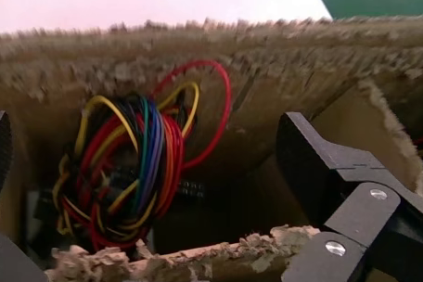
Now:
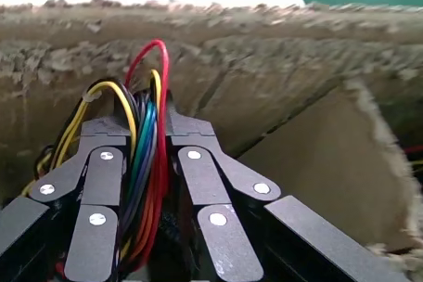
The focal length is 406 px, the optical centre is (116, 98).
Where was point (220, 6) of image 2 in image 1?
[245, 23]
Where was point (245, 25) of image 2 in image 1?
[267, 39]
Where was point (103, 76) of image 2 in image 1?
[154, 84]
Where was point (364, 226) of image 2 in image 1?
hidden
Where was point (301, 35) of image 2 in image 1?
[315, 44]
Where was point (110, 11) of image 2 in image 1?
[160, 34]
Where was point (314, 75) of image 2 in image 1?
[330, 77]
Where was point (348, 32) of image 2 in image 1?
[354, 40]
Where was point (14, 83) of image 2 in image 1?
[85, 91]
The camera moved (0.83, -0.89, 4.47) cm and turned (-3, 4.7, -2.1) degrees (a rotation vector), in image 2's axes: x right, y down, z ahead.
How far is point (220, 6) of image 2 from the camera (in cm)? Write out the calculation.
Match in image 1: (245, 23)
Lens distortion: small
With the camera's turn undone = (245, 23) rotated by (3, -4.7, 2.1) degrees = (213, 7)
Parallax in x = 213 - 220 = -7 px, too small to triangulate
Depth ≈ 16.3 cm
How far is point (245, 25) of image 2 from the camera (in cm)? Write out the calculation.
Match in image 1: (267, 39)
Lens distortion: small
With the camera's turn undone = (267, 39) rotated by (3, -4.7, 2.1) degrees = (234, 24)
Parallax in x = 234 - 245 = -11 px
Pixels from centre = 234 - 116 = 118 px
Depth = (focal length · move right - pixels from centre · move ahead) / parallax = (406 · 0.83 - 118 · 4.47) / (-11) = (336.98 - 527.46) / (-11) = -190.48 / (-11) = 17.3 cm
